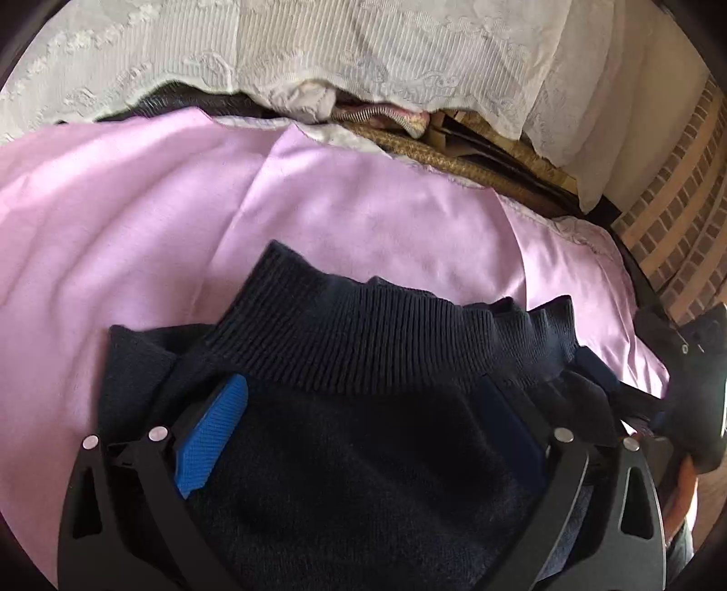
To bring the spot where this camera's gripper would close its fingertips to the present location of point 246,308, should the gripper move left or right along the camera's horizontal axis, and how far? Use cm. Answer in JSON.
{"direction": "left", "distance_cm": 5.1}

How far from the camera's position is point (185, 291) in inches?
4.91

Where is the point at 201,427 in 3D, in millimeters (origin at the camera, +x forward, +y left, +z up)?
(73, 52, -43)

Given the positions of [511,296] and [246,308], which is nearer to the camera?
[246,308]

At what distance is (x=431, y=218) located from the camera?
0.729 ft

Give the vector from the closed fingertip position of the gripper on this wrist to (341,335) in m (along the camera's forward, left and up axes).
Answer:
(0.000, 0.009, 0.016)

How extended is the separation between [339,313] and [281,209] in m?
0.092

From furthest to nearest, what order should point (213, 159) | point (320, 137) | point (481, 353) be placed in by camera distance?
point (320, 137) → point (213, 159) → point (481, 353)

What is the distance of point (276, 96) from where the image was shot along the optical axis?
0.293m

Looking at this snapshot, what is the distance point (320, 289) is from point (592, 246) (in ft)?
1.767

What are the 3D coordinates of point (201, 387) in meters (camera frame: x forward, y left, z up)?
(0.098, 0.067, -0.038)

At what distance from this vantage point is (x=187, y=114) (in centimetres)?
19.5

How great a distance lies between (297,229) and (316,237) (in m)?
0.014

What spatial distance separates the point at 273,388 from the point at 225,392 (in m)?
0.029

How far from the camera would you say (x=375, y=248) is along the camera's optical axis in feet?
0.623

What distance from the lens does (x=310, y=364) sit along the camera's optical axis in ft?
0.406

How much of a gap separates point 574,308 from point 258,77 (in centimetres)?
48.2

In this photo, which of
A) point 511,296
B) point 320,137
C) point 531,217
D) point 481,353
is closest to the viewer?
point 481,353

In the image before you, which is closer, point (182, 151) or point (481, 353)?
point (481, 353)

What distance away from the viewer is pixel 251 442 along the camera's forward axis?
98 millimetres

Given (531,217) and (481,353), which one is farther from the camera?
(531,217)

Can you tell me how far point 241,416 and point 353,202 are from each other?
0.538 ft

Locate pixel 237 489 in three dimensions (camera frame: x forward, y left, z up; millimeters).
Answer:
(81, 48, -75)

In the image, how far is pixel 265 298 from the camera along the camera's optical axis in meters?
0.121

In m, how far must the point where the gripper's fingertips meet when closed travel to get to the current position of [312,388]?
0.025

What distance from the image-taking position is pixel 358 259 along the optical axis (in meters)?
0.179

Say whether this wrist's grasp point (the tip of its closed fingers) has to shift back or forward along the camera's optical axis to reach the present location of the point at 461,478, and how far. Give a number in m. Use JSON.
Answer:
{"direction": "back", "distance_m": 0.026}
